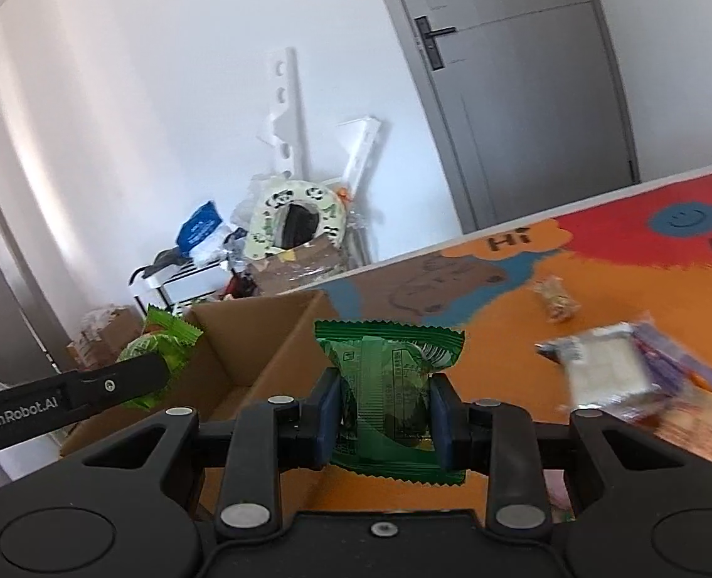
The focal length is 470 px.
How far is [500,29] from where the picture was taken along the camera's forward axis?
5.268ft

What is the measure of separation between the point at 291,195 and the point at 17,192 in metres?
1.829

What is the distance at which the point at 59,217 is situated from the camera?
7.462ft

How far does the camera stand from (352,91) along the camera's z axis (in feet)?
5.917

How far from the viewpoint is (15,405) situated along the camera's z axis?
4.98 inches

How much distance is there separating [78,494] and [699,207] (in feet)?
1.911

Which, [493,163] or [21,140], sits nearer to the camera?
[493,163]

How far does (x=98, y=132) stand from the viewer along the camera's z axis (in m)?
2.016

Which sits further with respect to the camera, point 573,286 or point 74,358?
point 74,358

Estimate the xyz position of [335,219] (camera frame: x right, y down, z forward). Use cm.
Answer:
(-7.6, -26.1, 174.5)

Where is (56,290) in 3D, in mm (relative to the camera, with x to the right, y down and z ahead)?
(-1821, 29, 2428)

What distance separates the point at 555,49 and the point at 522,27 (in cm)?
16.6

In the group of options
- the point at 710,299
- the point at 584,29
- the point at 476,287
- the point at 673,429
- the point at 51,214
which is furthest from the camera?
the point at 51,214

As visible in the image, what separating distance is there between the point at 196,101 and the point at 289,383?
195.1 centimetres

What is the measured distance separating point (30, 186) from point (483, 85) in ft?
8.185

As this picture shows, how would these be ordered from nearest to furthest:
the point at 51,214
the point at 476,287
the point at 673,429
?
the point at 673,429 < the point at 476,287 < the point at 51,214

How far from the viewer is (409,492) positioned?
0.283m

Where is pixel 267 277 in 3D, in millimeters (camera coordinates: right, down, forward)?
(-357, -46, 1871)

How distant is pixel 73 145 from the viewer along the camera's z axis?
206.2 cm

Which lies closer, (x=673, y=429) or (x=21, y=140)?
(x=673, y=429)

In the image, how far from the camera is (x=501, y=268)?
1.619 ft

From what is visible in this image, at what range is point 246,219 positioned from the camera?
1789 mm

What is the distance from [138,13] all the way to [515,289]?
6.997ft
